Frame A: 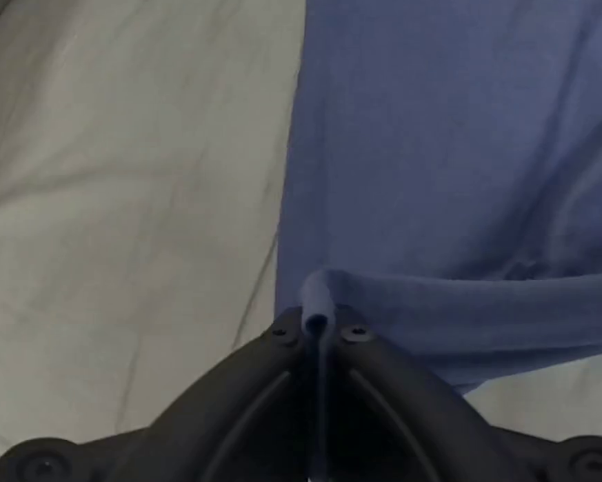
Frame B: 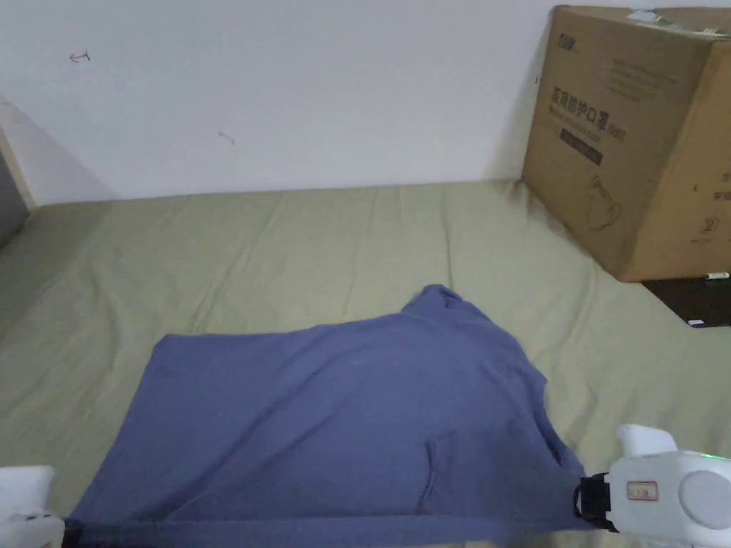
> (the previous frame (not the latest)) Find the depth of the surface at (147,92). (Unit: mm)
275 mm
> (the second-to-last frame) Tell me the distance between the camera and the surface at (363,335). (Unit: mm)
94 mm
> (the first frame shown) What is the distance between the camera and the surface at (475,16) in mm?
239 mm
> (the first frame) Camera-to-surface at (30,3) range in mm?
395 mm
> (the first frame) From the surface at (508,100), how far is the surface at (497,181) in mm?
60 mm
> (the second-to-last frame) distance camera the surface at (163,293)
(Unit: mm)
218 mm
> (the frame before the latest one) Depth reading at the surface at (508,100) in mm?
213 mm
